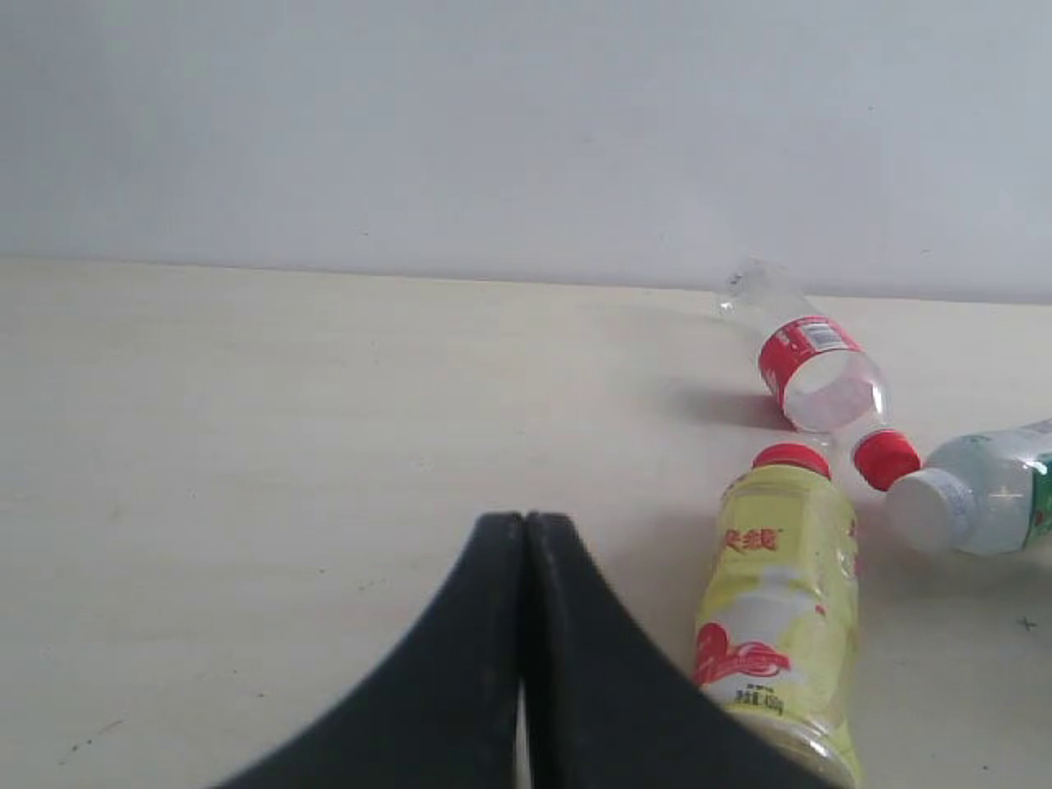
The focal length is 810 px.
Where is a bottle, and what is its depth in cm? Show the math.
Pixel: (830, 390)
Edge pixels: (783, 411), (854, 342)
Apparent size = sqrt((854 - 783)^2 + (411 - 342)^2) = 99 px
Real size ≈ 5.8 cm
Distance = focal length * real size / apparent size = 810 * 5.8 / 99 = 47.5 cm
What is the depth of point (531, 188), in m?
0.663
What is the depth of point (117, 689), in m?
0.320
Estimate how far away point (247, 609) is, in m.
0.360
